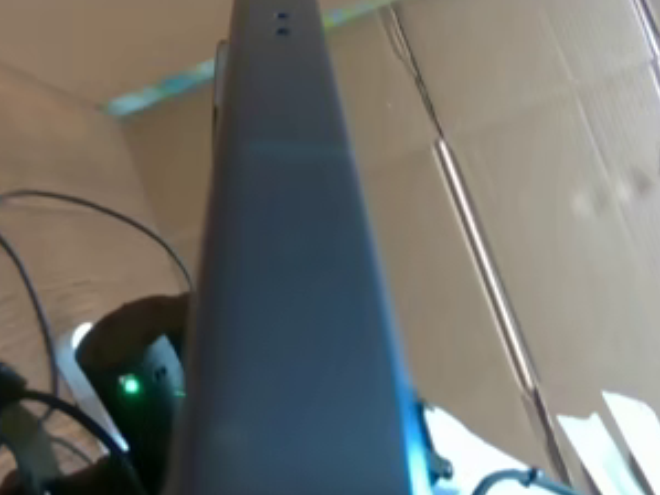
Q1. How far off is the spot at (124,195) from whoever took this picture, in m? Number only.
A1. 0.994

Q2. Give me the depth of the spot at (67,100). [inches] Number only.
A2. 35.2

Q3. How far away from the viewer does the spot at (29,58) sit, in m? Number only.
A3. 0.759

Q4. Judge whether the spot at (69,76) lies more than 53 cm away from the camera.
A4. Yes

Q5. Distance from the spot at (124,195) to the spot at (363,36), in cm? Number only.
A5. 41.8

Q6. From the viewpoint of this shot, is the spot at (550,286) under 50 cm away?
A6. No

